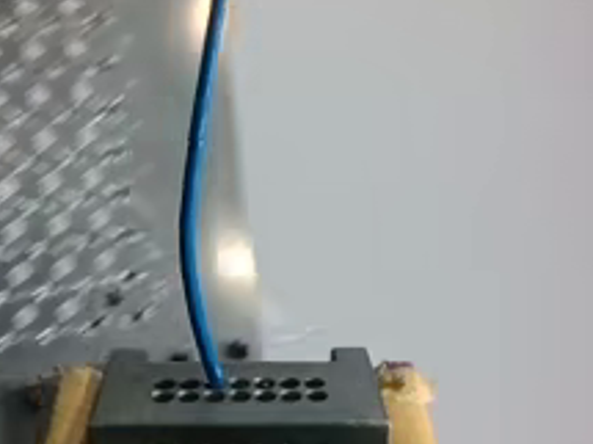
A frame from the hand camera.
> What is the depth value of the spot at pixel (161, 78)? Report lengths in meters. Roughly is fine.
About 0.40 m from the camera.
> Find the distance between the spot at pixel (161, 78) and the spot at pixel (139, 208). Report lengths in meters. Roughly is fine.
Around 0.06 m, point to point.
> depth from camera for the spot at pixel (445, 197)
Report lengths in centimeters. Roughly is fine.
It's 48 cm away.
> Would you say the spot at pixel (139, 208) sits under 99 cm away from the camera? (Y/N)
Y
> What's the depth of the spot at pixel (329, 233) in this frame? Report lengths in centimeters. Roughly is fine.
46 cm from the camera.
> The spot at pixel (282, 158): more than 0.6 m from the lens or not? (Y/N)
N
